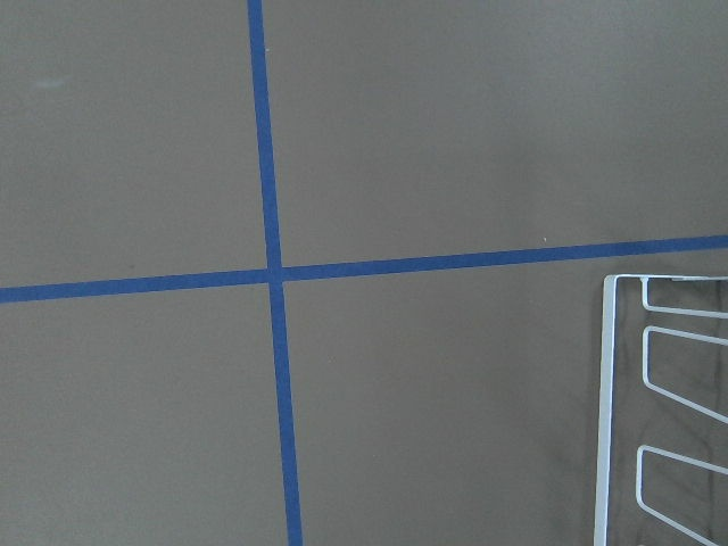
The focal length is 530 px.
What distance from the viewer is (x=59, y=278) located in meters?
0.37

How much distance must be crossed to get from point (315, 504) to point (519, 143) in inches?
12.07

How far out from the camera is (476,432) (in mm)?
394

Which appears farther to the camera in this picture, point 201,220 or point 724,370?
point 724,370

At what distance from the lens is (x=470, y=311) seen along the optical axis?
1.292 ft

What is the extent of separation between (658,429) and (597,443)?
0.05 meters

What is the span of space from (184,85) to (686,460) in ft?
1.51

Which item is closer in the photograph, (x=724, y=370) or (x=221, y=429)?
(x=221, y=429)

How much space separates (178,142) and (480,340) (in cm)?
26.3

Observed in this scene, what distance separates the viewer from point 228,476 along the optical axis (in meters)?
0.38

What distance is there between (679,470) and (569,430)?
0.314 feet

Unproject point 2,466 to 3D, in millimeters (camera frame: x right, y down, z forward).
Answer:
(-252, 134, 366)

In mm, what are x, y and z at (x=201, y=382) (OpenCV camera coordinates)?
(-116, 77, 378)

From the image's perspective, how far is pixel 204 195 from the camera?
377 mm

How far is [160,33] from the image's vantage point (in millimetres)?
374

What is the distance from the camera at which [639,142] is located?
0.41 meters

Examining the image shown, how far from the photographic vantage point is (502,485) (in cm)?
39.6

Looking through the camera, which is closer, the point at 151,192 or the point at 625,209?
the point at 151,192

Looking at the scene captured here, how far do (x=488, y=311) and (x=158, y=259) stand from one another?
9.56 inches

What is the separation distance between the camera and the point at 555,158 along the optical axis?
1.311ft

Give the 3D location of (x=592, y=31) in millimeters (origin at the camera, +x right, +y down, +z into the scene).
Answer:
(174, -186, 402)
